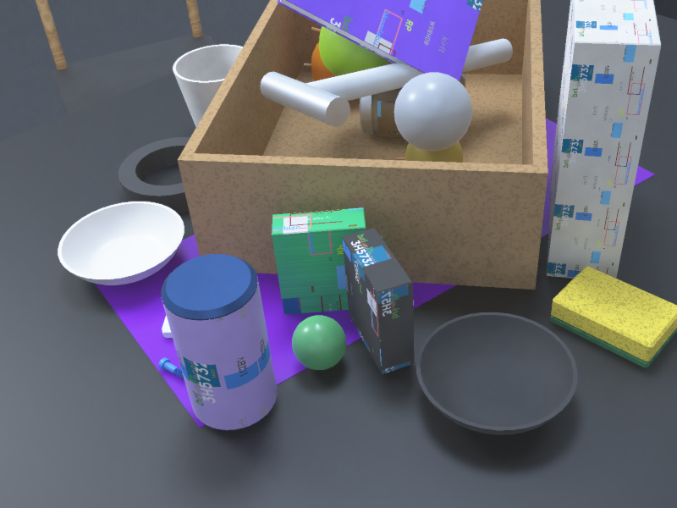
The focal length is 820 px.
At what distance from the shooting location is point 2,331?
71.0cm

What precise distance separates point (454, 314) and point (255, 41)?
36.7 centimetres

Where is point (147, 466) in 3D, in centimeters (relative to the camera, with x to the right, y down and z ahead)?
(-13.8, 15.3, 58.9)

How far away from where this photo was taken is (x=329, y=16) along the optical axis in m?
0.78

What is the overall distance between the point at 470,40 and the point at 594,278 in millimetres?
303

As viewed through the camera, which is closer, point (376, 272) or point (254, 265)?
point (376, 272)

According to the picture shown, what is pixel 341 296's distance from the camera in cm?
68.9

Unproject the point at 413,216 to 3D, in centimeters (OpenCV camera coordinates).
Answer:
(6.2, -3.1, 67.5)

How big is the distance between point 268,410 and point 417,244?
0.628ft

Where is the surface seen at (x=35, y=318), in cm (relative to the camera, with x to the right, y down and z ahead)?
(-26.7, 5.7, 72.0)

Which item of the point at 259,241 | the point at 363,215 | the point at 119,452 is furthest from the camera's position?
the point at 259,241

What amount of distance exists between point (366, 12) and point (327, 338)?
349 mm

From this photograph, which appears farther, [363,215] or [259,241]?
[259,241]

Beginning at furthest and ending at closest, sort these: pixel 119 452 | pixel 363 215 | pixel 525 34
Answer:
pixel 525 34, pixel 363 215, pixel 119 452

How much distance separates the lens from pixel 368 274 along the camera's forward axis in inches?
23.64

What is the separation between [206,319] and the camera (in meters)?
0.53

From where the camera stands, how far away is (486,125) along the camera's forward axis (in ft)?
2.99

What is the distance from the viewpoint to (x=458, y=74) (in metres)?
0.83

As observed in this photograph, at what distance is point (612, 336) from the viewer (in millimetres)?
632

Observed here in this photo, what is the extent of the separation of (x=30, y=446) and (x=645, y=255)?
1.763ft

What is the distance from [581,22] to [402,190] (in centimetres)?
18.4

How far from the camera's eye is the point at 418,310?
69.4 cm

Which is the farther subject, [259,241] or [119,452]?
[259,241]
